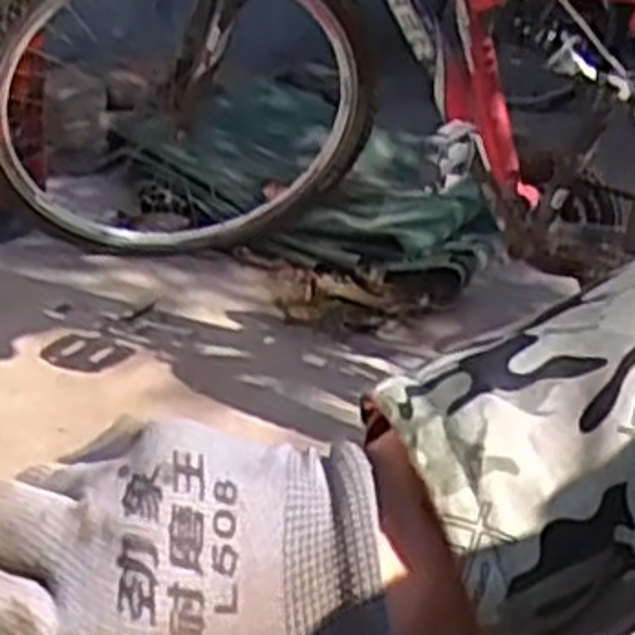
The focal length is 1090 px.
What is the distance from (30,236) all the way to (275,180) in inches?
18.14

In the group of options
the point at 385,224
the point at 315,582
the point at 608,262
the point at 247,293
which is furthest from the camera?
the point at 385,224

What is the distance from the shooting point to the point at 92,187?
2058mm

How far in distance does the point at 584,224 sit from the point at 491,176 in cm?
17.0

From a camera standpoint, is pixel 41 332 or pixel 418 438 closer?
pixel 418 438

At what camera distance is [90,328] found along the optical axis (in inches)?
65.17

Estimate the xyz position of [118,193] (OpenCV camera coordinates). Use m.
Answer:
(-0.377, -0.235, 2.034)

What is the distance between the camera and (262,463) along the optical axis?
0.302 meters

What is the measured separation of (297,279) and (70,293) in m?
0.374

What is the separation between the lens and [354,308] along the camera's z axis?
1771 mm

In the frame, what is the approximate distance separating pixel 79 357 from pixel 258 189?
0.560 meters

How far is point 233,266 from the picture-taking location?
6.021 ft

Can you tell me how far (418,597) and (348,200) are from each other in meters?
1.792

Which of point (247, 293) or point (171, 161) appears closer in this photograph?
point (247, 293)

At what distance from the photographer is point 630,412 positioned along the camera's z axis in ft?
0.982

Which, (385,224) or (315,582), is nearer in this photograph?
(315,582)

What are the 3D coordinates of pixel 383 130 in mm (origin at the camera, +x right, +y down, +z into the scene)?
(130, -368, 2142)

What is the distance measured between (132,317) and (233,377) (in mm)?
225

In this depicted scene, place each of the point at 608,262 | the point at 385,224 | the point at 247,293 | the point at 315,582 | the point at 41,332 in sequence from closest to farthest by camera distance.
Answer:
the point at 315,582 < the point at 608,262 < the point at 41,332 < the point at 247,293 < the point at 385,224

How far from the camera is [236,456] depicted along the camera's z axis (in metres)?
0.303

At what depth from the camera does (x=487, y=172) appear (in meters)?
1.397

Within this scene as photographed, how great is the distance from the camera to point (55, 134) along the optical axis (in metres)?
2.034

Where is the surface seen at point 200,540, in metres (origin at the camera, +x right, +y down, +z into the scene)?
(-0.030, 0.057, 0.277)
